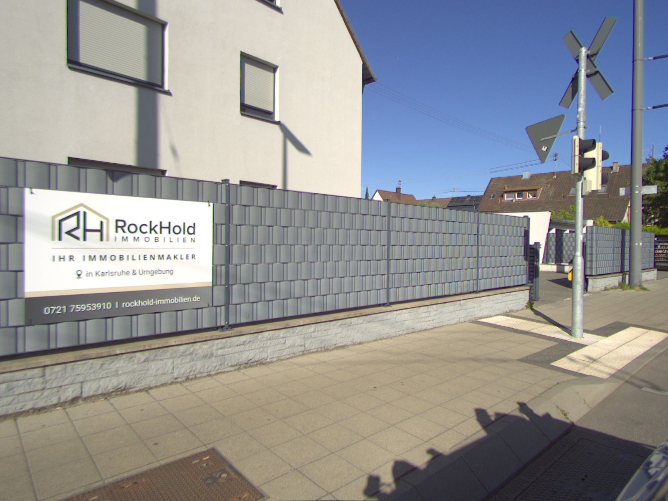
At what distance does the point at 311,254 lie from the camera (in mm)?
4975

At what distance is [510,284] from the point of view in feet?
28.2

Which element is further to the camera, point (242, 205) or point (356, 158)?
point (356, 158)

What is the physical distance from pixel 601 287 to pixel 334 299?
10465 mm

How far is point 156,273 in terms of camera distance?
380 centimetres

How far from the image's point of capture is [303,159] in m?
11.2

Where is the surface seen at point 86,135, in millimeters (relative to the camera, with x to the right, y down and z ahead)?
(-4459, -1996, 7443)

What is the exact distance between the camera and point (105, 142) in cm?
767

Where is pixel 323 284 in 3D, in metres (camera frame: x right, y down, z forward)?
(-0.13, 0.41, 5.12)

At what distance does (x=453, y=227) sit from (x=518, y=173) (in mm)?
56379

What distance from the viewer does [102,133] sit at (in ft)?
25.1

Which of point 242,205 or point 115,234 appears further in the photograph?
point 242,205

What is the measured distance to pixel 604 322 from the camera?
758 cm

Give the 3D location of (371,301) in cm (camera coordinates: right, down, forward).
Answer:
(52, 68, 570)

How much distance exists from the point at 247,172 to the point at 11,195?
702 centimetres

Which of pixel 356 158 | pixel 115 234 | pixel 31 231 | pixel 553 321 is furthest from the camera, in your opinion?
pixel 356 158

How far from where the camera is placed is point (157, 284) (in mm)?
3780

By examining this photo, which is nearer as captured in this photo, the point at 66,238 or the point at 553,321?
the point at 66,238

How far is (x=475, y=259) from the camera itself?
7.55 metres

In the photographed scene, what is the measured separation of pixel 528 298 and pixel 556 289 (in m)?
3.87

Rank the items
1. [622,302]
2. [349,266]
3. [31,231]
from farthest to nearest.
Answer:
1. [622,302]
2. [349,266]
3. [31,231]

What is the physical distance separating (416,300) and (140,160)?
591 centimetres

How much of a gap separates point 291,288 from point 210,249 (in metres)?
1.09
